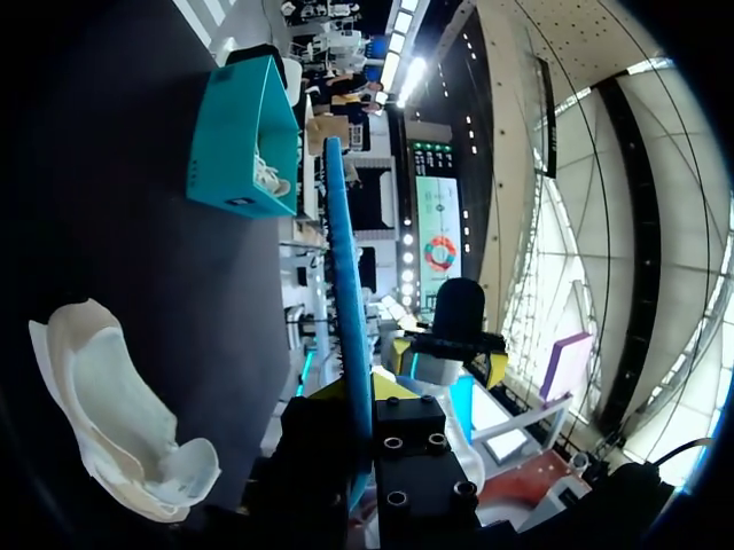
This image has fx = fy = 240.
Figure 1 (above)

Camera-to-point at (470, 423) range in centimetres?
~134 centimeters

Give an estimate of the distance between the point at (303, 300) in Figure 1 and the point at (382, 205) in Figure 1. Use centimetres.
~383 centimeters

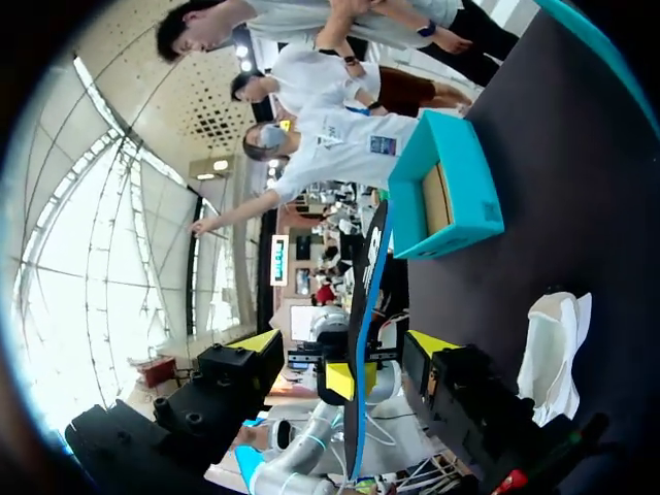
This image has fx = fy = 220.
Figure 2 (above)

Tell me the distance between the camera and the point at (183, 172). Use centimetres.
~487 centimeters

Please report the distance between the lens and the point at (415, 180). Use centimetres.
~74 centimeters

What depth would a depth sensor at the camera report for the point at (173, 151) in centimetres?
~429 centimeters

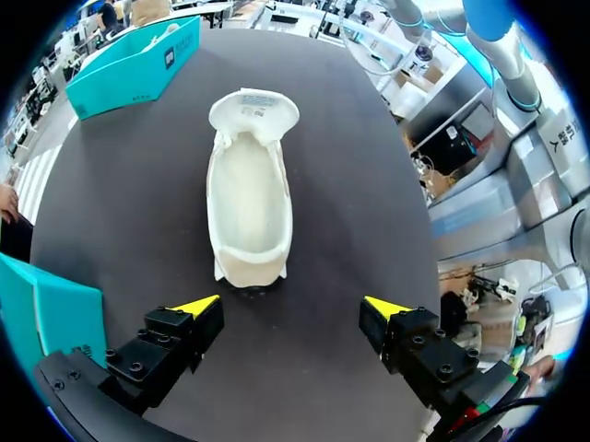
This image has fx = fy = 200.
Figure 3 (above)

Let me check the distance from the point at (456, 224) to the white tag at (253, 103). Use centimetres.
~71 centimeters

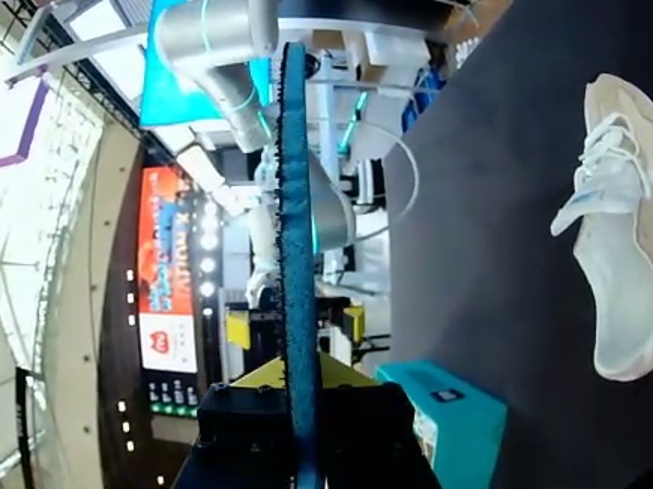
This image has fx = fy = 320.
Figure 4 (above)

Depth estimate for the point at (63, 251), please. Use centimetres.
~414 centimeters

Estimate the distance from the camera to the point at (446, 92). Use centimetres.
~62 centimeters

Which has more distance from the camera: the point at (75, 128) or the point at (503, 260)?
The point at (75, 128)

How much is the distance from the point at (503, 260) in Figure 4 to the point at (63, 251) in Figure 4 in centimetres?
~608 centimeters

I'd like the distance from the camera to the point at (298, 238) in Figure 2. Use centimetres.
~738 centimeters

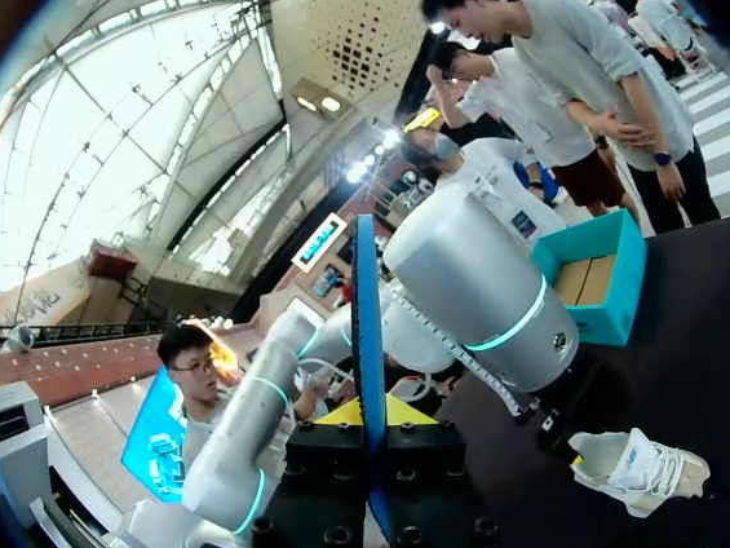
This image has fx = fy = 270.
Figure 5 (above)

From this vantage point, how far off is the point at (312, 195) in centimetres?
~759 centimeters

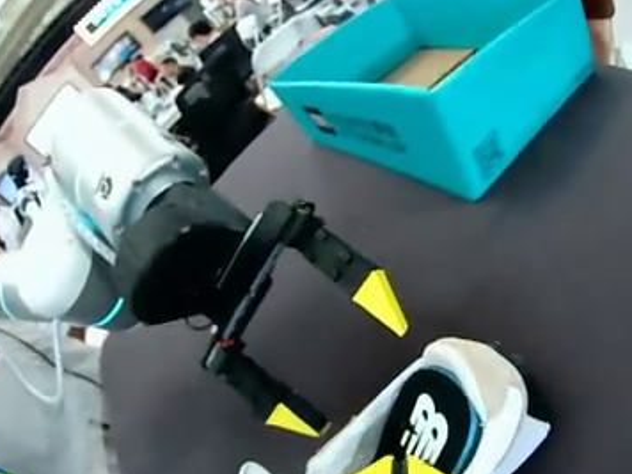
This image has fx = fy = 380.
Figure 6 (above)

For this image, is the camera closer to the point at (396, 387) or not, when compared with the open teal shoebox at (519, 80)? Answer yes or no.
Yes

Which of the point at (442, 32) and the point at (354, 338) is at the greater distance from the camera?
The point at (442, 32)

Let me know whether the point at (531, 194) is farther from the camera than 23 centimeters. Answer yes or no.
Yes

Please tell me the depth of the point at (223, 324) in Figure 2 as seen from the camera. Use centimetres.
~622 centimeters

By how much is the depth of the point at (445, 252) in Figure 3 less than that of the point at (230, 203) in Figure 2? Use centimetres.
569 centimeters

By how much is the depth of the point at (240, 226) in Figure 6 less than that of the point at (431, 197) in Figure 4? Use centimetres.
52 centimeters

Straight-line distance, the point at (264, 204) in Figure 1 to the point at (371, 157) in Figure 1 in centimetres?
~687 centimeters

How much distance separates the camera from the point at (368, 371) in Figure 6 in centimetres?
~33 centimeters

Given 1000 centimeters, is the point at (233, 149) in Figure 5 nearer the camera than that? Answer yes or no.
Yes

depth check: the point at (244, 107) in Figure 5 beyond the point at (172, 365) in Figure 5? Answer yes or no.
Yes

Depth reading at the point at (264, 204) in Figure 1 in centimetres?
~49 centimeters

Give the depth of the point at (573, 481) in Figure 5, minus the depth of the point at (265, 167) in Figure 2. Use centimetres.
-637 centimeters

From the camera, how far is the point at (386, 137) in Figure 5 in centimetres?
~665 centimeters

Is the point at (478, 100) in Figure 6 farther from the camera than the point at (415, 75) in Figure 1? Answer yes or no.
No

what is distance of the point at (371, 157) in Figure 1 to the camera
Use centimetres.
~643 centimeters

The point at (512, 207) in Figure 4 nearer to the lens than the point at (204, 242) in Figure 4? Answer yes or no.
Yes

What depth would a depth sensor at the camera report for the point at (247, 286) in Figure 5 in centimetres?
~753 centimeters

